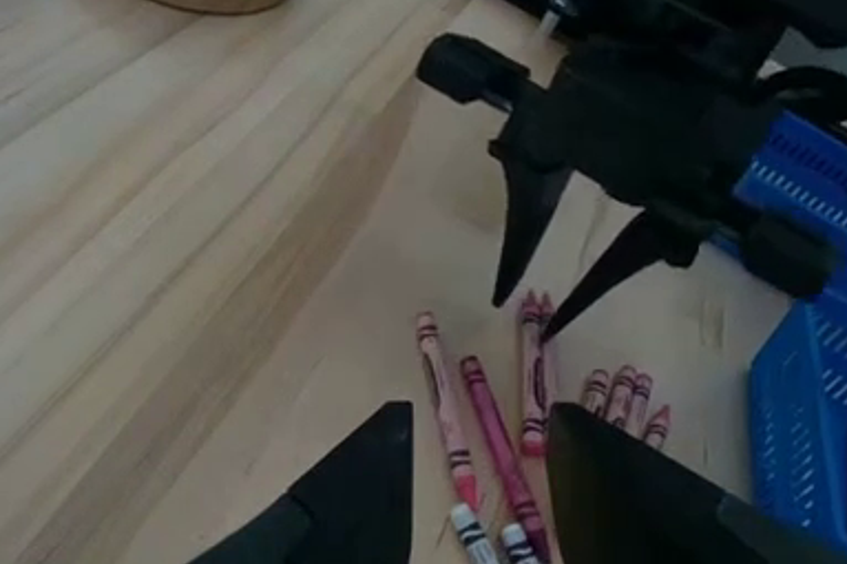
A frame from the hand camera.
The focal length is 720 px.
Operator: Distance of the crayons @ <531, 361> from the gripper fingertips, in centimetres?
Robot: 23 cm away.
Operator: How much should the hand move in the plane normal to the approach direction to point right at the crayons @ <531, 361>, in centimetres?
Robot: You'd move 4 cm to the right and 8 cm down.
